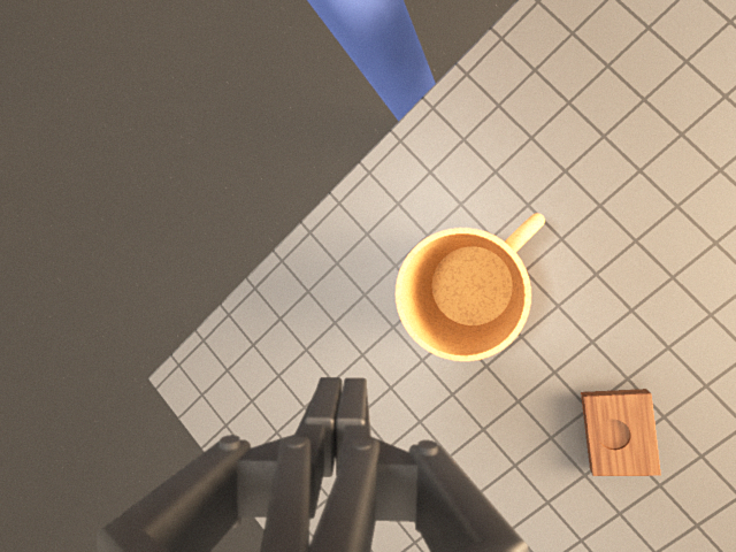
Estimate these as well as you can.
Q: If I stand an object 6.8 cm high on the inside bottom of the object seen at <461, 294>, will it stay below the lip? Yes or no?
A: yes
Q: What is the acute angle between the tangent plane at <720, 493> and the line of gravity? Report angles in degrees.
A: around 90°
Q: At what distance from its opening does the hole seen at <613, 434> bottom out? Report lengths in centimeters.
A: around 0.3 cm
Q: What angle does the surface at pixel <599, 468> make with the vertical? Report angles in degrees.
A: around 90°
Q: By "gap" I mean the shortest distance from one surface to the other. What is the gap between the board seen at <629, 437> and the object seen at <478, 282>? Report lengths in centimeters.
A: around 8.1 cm
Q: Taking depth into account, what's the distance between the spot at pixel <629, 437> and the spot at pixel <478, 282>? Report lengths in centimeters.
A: around 16.0 cm
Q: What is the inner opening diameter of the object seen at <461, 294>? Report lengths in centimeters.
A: around 7.6 cm
